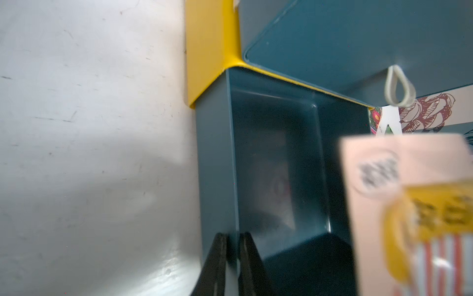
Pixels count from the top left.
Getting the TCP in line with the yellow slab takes 0.011 m left and 0.100 m up.
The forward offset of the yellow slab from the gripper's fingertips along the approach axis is 0.045 m.
